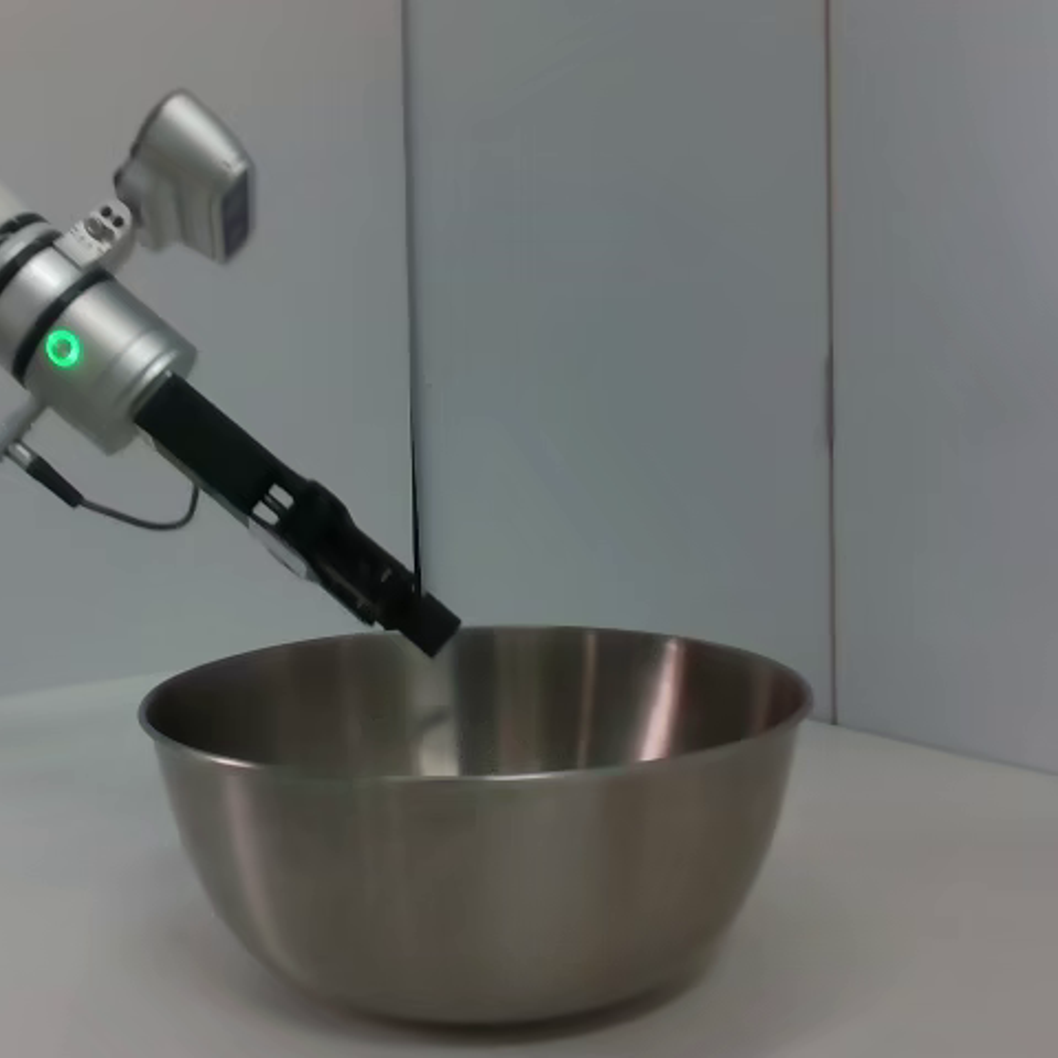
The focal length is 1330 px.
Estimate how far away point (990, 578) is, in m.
0.645
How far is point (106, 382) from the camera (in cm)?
49.8
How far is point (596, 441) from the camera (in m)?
0.876
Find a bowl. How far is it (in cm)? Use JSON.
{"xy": [516, 827], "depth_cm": 36.2}
